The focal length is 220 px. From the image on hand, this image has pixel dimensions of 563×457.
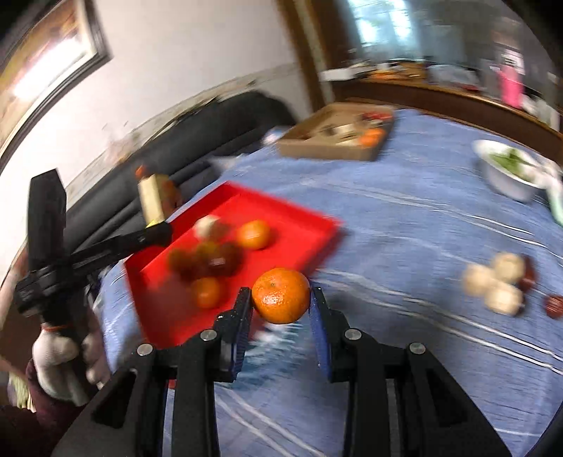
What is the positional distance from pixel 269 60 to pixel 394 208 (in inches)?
59.08

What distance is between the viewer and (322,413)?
11.9cm

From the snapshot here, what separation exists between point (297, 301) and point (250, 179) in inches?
13.07

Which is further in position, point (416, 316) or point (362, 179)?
point (362, 179)

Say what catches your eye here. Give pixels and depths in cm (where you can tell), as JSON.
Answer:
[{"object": "white bowl", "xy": [507, 176]}, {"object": "bright orange tangerine", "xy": [280, 295], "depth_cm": 10.7}, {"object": "cardboard box", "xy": [334, 140]}, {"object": "reddish-brown date", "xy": [554, 305]}]

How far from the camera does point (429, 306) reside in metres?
0.153

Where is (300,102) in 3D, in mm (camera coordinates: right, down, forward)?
(144, -989, 1365)

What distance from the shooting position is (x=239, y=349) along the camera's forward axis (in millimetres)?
74

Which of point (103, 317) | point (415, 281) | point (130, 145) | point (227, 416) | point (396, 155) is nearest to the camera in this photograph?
point (227, 416)

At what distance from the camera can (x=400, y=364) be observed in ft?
0.193

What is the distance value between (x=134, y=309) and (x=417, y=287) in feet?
0.993

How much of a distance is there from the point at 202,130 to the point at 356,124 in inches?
34.37

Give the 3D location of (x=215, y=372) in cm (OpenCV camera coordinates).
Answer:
(-2.3, 4.7, 6.2)

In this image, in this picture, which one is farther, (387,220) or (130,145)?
(130,145)

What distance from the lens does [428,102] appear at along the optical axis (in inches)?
21.19

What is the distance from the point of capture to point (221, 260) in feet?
0.756

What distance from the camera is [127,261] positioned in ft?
0.894

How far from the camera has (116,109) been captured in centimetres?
82.5
